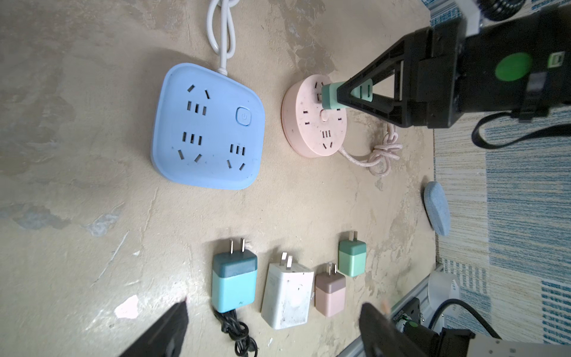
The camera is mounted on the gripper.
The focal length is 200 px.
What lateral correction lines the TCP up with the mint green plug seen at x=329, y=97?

Estimate: 6.7 cm right.

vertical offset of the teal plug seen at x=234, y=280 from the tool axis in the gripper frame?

The up/down move of the end effector in its own frame that lines it up with the teal plug seen at x=234, y=280 is 8.8 cm down.

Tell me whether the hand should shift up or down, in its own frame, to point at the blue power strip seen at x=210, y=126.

Move up.

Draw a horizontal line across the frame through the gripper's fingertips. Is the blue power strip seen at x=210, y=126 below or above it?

In the frame, the blue power strip seen at x=210, y=126 is above the gripper's fingertips.

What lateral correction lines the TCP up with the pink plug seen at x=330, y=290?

Estimate: 7.8 cm right.

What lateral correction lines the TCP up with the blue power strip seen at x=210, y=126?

Estimate: 5.5 cm left.

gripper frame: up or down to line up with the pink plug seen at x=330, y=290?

To aim directly at the pink plug seen at x=330, y=290, the end effector must shift, in its own frame, down.

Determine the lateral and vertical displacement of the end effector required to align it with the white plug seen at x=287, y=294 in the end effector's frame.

Move the gripper 1.3 cm right and 13.0 cm down.

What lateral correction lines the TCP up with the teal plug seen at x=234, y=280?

Estimate: 4.1 cm left.

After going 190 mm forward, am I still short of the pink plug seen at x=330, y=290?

no

